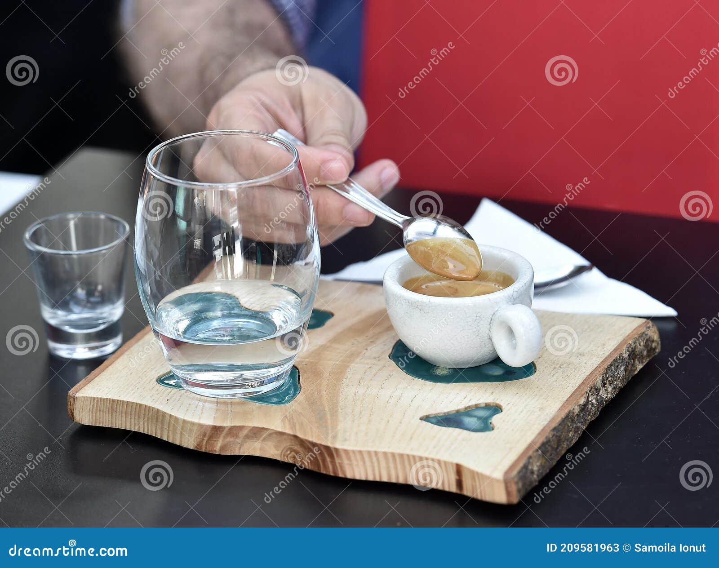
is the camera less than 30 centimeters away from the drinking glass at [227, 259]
no
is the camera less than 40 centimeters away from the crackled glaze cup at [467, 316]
no
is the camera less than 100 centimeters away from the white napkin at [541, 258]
yes
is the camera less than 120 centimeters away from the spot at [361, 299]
yes
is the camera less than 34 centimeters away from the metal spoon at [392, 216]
no
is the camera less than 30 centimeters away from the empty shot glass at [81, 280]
no
